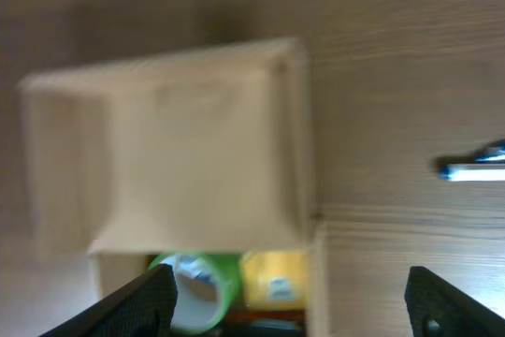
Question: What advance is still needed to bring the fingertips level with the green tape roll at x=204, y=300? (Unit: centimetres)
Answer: 17.9 centimetres.

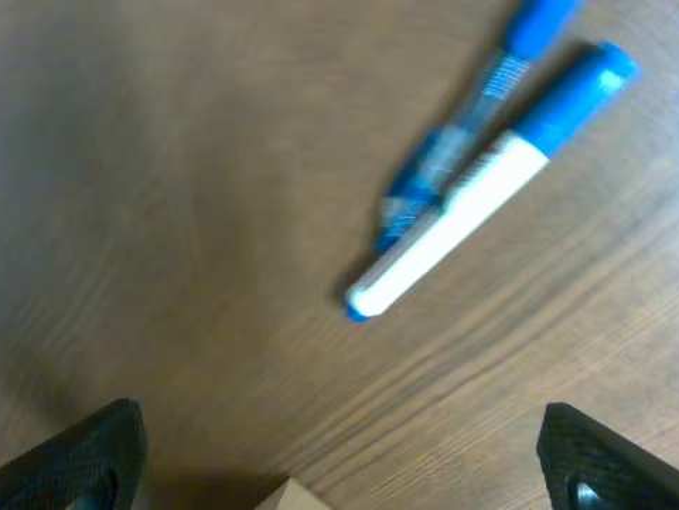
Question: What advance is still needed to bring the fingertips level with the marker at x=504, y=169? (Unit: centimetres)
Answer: 8.9 centimetres.

